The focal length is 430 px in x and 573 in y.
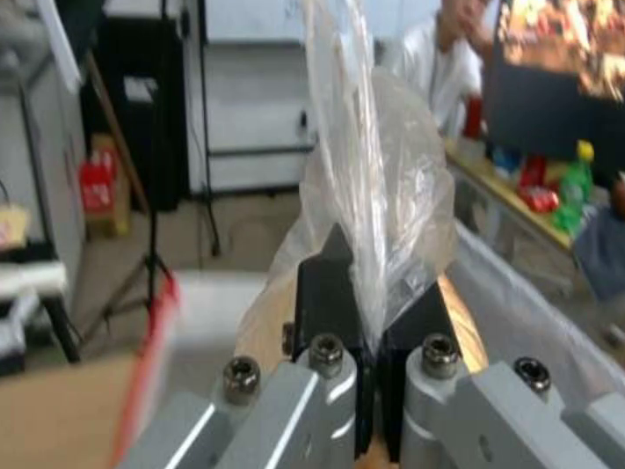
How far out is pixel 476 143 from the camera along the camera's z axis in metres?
1.480

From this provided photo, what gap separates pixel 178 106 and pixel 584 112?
80.90 inches

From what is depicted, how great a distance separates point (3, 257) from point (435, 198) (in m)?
1.112

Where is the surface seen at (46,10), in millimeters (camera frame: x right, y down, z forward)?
(-526, -331, 849)

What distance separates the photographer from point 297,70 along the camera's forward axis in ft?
8.561

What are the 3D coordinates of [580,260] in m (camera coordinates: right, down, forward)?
(0.672, 0.048, 1.051)

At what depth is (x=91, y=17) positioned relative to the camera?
0.934 meters

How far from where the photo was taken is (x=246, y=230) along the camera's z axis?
8.061ft

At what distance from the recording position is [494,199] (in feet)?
4.107

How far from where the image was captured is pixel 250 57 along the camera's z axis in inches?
98.08

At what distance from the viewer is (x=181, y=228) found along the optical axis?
238.3 cm

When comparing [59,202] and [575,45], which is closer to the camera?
[575,45]

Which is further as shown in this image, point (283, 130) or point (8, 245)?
point (283, 130)

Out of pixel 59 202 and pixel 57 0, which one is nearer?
pixel 57 0

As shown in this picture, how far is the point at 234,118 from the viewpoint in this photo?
2.599m

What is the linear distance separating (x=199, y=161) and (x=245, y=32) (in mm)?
689

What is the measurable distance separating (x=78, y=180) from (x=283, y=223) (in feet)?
3.585
